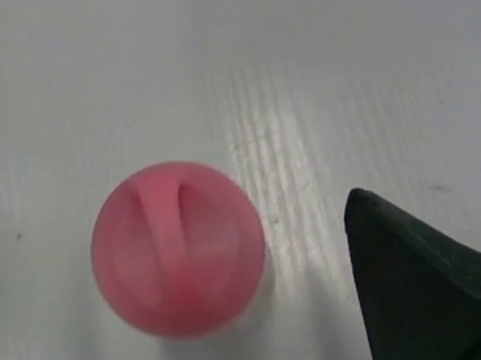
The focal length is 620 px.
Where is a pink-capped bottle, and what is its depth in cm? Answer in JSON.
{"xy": [178, 249], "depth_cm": 13.3}
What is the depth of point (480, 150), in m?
0.258
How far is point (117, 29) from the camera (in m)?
0.295
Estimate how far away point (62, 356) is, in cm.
25.5
